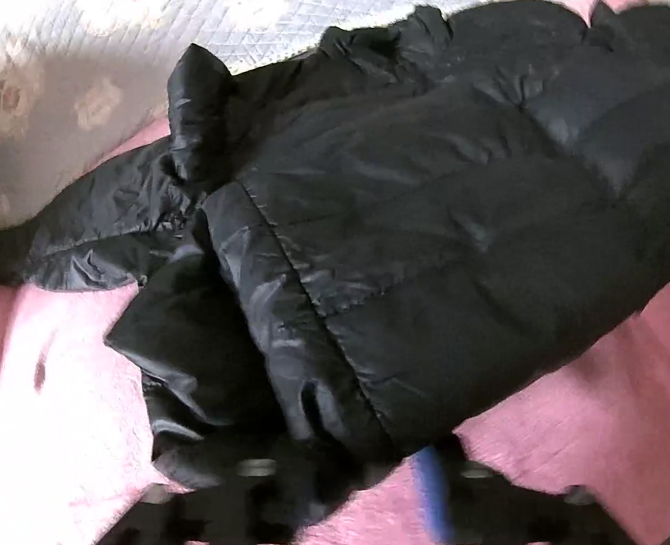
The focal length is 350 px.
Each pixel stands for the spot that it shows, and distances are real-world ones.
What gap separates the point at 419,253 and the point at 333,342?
0.145ft

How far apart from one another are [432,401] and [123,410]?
206mm

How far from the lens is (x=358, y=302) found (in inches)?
4.39

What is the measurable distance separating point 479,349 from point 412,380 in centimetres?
2.4

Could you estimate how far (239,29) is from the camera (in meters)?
0.43

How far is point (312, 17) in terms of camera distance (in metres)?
0.44

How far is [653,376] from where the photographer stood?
0.15m

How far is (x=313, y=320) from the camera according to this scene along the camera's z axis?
0.361ft

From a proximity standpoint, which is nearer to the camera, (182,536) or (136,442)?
(182,536)

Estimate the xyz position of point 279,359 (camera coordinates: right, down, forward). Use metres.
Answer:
(-0.018, 0.027, 0.108)

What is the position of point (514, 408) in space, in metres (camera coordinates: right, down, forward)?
(0.094, 0.070, 0.154)

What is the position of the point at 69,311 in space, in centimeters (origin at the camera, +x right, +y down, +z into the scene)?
(-24.5, 2.6, 24.8)

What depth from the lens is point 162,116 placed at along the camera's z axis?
45.3 centimetres

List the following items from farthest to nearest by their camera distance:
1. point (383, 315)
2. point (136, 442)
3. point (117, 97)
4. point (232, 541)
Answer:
point (117, 97) → point (136, 442) → point (383, 315) → point (232, 541)

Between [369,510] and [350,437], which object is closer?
[350,437]

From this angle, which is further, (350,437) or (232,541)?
(350,437)

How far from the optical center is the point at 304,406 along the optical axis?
9.6 centimetres

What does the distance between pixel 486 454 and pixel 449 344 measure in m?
0.09

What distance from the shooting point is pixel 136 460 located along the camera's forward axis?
0.557ft

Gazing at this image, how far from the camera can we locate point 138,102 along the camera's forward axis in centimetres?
44.1

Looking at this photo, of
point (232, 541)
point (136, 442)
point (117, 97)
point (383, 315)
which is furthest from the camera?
point (117, 97)

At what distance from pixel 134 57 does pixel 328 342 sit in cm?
58.2
